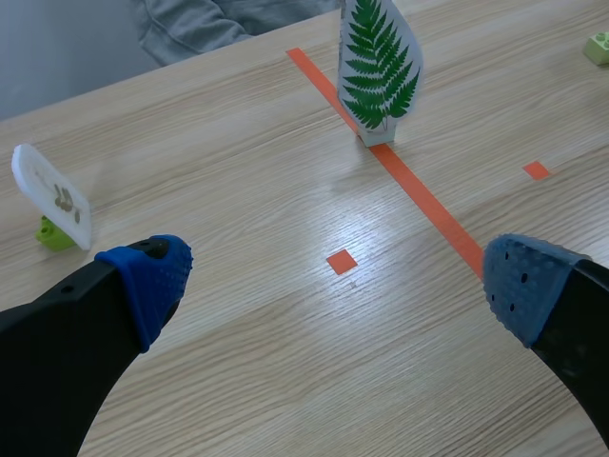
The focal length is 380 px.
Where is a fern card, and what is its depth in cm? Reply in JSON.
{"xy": [382, 56], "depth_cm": 31.7}
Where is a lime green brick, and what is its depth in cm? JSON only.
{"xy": [49, 235], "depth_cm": 33.9}
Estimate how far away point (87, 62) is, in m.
0.670
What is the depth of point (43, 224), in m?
0.344
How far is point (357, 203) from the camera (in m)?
0.348
